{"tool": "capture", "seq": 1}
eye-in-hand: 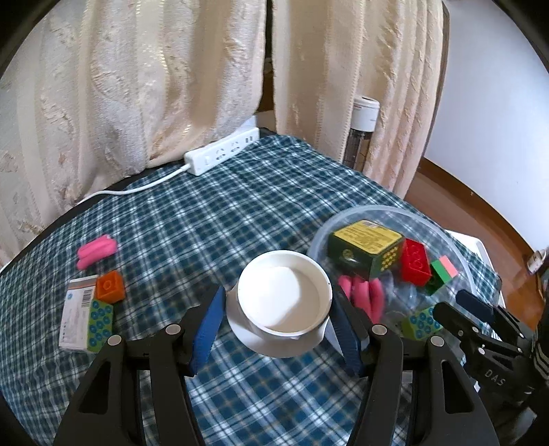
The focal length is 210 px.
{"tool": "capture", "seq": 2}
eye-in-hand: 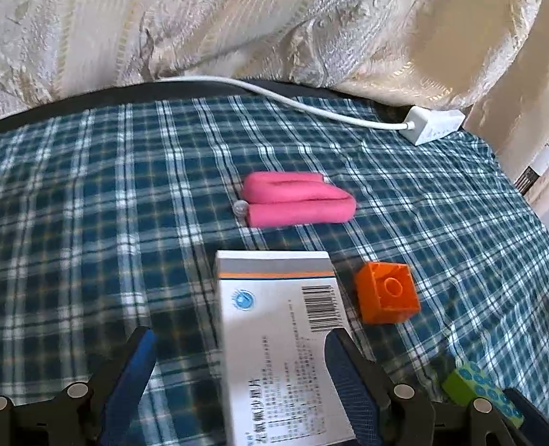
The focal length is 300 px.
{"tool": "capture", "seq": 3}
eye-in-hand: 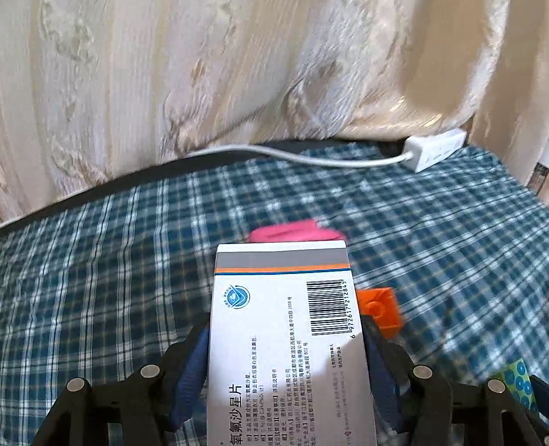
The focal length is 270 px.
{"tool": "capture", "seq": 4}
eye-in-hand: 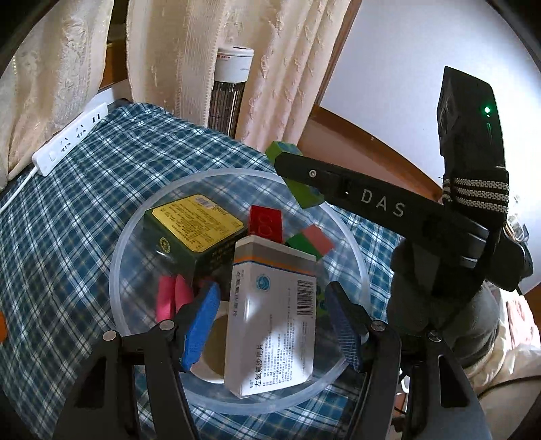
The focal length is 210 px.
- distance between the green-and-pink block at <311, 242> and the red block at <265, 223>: 46 millimetres
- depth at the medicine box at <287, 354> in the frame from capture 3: 94 millimetres
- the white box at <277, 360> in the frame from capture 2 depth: 118 millimetres
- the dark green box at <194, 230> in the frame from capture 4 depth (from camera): 149 millimetres
